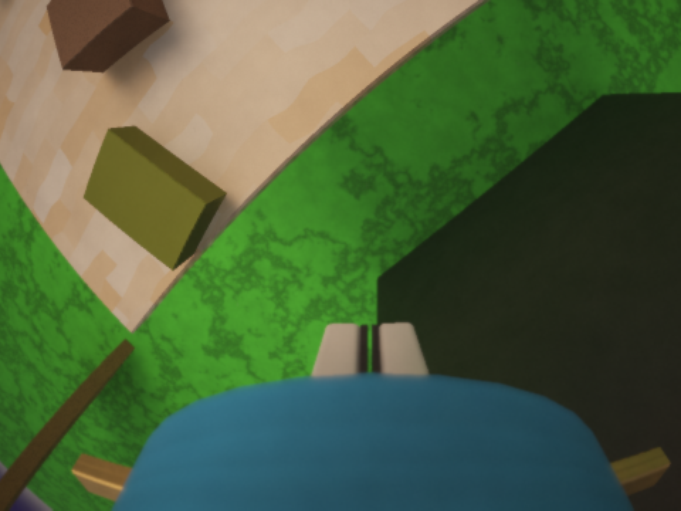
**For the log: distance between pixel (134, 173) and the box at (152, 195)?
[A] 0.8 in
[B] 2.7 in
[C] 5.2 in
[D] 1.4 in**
A

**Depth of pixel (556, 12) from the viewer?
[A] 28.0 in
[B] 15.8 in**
A

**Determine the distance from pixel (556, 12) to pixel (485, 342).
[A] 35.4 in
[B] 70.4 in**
A

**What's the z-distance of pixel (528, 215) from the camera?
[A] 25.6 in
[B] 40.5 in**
A

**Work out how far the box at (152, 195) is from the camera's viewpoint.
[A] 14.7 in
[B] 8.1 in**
B

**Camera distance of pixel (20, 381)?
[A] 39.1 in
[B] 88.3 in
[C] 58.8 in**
C

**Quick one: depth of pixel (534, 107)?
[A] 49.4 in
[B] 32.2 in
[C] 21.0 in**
B

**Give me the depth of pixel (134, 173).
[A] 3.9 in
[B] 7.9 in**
B

